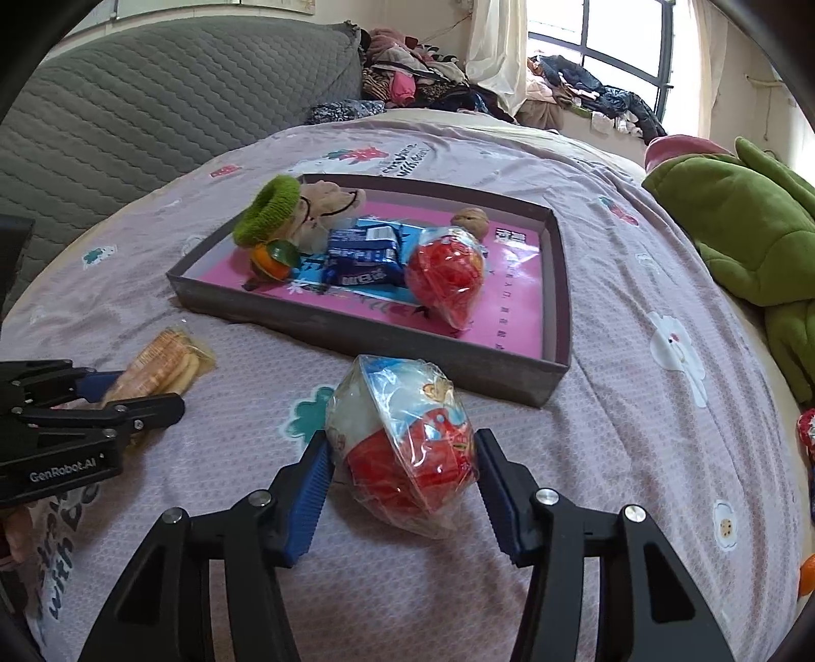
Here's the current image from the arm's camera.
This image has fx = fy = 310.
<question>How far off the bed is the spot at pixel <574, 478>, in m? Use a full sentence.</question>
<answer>Relative to the bed, the height of the spot at pixel <574, 478> is 0.000 m.</answer>
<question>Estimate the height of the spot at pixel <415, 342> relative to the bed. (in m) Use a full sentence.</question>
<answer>Measured up from the bed, the spot at pixel <415, 342> is at 0.018 m.</answer>
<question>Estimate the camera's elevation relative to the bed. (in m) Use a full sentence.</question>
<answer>The camera is 0.134 m above the bed.</answer>
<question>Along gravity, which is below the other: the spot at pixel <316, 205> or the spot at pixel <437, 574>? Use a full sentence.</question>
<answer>Of the spot at pixel <316, 205> and the spot at pixel <437, 574>, the spot at pixel <437, 574> is lower.</answer>
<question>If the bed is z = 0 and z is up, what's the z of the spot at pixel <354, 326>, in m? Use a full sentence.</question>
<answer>Measured up from the bed, the spot at pixel <354, 326> is at 0.017 m.</answer>
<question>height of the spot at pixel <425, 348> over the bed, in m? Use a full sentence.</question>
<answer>Measured up from the bed, the spot at pixel <425, 348> is at 0.015 m.</answer>
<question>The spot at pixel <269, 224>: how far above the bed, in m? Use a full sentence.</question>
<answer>Measured up from the bed, the spot at pixel <269, 224> is at 0.033 m.</answer>
